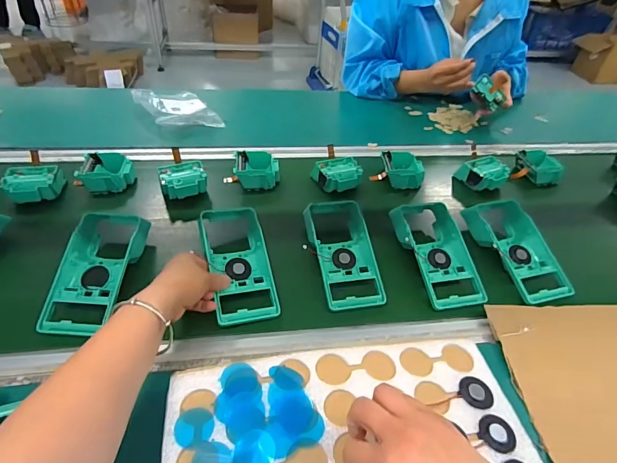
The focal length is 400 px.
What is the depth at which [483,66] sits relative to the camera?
1048 millimetres

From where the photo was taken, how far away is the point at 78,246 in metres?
0.549

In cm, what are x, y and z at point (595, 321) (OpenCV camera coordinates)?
(38.2, 11.9, 52.9)

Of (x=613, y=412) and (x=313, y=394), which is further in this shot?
(x=613, y=412)

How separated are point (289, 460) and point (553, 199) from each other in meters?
0.740

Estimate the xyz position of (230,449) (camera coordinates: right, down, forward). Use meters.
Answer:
(-0.067, 0.185, 0.340)

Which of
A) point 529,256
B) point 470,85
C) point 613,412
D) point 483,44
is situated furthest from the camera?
point 483,44

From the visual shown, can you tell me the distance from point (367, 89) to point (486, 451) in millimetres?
909

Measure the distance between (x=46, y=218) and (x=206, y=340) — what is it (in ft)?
1.298

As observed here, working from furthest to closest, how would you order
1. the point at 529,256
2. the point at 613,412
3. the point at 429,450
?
the point at 529,256, the point at 613,412, the point at 429,450

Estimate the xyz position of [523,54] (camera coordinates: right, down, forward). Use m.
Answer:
(0.608, -0.501, 1.128)

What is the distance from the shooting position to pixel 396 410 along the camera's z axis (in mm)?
304

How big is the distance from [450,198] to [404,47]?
0.485 metres

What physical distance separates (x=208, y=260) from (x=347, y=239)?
219mm

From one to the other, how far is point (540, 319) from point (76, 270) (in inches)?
24.66

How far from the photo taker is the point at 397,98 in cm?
106.4

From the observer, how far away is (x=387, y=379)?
1.308 feet

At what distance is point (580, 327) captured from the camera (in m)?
0.525

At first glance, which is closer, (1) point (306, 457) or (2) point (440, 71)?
(1) point (306, 457)

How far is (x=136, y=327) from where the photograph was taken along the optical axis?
357 millimetres

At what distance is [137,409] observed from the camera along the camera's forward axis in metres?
0.409

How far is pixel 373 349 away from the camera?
42.3cm

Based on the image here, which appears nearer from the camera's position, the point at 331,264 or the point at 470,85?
the point at 331,264
